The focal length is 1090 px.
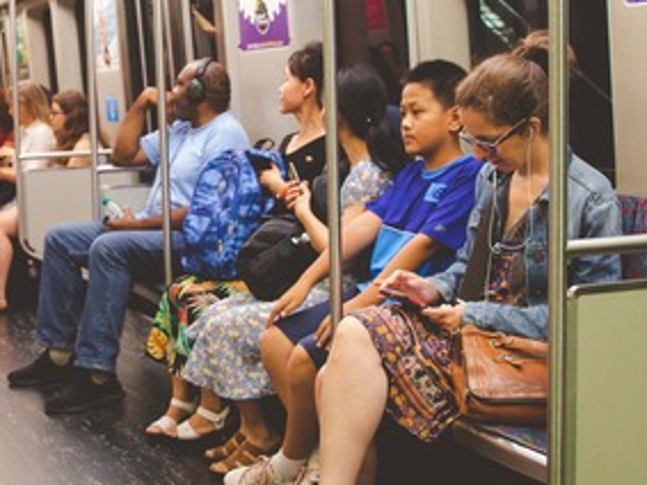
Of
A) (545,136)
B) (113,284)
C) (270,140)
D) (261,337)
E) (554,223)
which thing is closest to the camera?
(554,223)

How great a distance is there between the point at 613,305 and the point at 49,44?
9.32m

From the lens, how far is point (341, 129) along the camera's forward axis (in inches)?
160

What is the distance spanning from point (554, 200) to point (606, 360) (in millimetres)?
356

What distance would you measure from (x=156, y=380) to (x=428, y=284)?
2368 millimetres

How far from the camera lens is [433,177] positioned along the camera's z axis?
3.59 metres

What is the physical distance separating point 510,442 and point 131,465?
1.63 metres

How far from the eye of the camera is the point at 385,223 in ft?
12.3

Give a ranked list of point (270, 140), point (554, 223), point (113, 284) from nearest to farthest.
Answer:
point (554, 223), point (113, 284), point (270, 140)

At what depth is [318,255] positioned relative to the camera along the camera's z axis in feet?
12.8

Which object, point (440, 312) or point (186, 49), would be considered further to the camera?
point (186, 49)

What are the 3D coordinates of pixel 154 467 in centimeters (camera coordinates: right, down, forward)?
(-63, 83, 404)

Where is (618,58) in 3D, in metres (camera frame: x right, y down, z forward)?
(0.88, -0.57, 3.52)

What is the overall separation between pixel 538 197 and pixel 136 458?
1.90m

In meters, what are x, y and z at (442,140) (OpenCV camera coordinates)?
(0.37, -0.33, 3.59)

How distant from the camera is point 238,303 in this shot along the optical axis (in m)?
4.03

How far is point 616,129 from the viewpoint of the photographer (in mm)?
3601

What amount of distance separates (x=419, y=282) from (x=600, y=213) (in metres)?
0.51

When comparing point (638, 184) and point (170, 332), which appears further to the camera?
point (170, 332)

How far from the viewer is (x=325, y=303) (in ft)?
12.2

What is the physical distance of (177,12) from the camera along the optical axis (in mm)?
7188

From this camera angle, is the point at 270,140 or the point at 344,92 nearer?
the point at 344,92

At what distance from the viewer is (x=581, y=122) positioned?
3.96 metres
